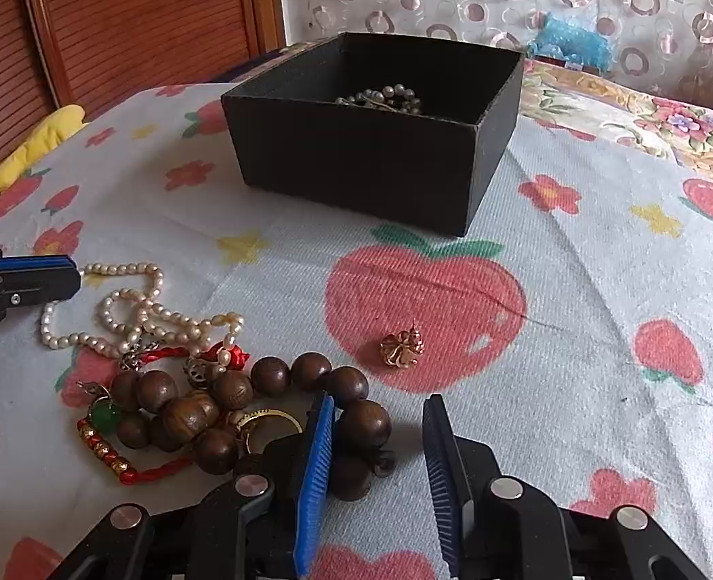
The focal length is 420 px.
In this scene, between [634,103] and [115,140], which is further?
[634,103]

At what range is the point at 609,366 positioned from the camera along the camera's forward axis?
132 mm

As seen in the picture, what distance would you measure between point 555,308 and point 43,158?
464 mm

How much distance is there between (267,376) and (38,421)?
0.111m

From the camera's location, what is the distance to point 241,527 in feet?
0.207

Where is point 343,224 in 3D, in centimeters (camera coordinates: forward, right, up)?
(19.6, -0.6, 3.1)

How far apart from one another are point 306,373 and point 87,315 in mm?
122

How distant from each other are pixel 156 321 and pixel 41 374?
6.7 centimetres

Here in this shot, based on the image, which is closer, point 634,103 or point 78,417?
point 78,417

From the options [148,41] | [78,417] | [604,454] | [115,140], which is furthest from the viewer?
[148,41]

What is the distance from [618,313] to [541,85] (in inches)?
44.64

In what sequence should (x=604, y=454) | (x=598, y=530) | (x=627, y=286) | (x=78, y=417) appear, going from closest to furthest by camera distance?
(x=598, y=530)
(x=604, y=454)
(x=78, y=417)
(x=627, y=286)

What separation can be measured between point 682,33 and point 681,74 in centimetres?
20.7

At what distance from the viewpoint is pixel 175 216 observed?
21.6 centimetres

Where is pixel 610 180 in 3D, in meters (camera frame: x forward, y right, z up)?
(0.212, 0.151, 0.067)

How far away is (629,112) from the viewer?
36.03 inches

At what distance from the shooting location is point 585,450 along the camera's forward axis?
0.113 metres

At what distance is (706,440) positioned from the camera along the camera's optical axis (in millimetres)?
105

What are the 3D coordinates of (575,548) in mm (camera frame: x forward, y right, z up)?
(59, 41, -48)

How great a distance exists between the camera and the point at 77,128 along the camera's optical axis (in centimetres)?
52.3

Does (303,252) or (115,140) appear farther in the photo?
(115,140)

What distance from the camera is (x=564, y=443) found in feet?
0.380

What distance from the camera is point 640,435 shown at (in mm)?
113
